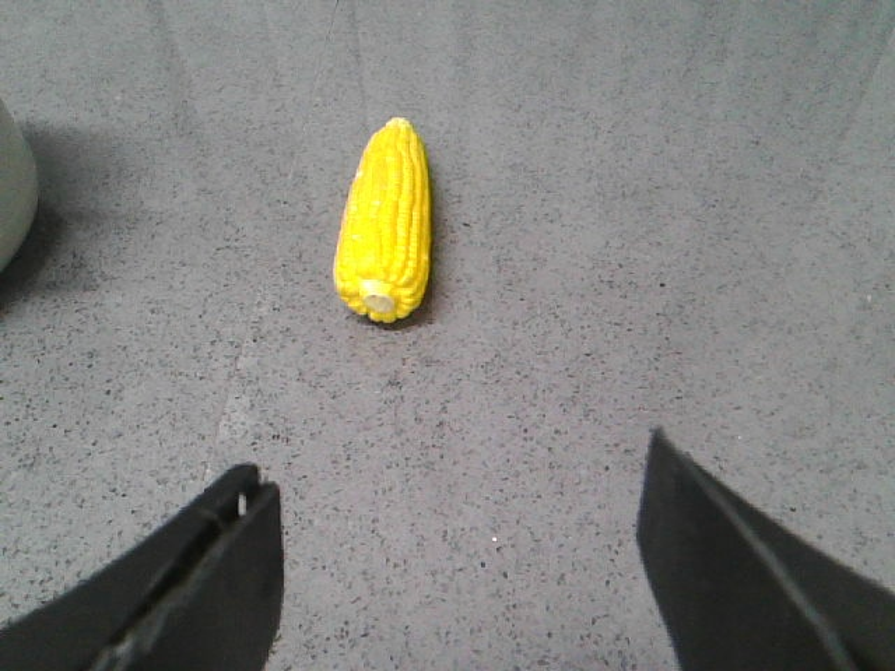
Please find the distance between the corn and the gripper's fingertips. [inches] The fingertips are 9.8 in from the corn.
